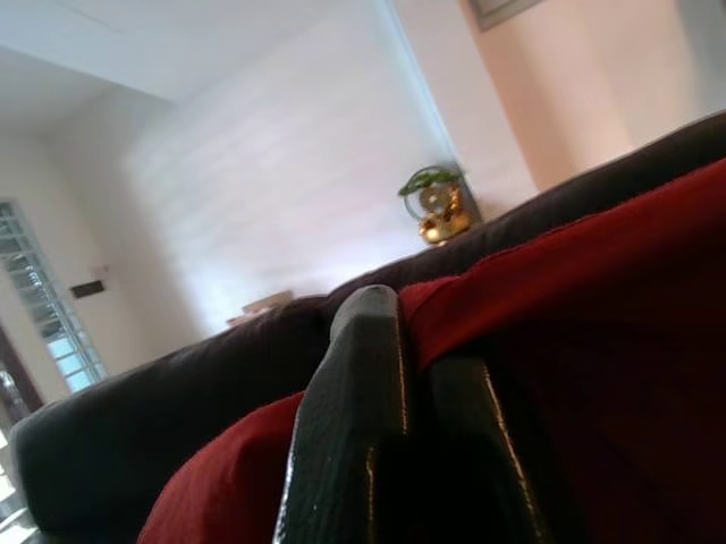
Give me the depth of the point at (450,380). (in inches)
2.4 inches
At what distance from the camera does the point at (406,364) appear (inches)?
2.5 inches
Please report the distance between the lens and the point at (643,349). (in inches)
3.1 inches
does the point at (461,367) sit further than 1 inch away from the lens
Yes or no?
Yes
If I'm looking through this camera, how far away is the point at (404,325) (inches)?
2.8 inches
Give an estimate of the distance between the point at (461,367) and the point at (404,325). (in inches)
0.5 inches
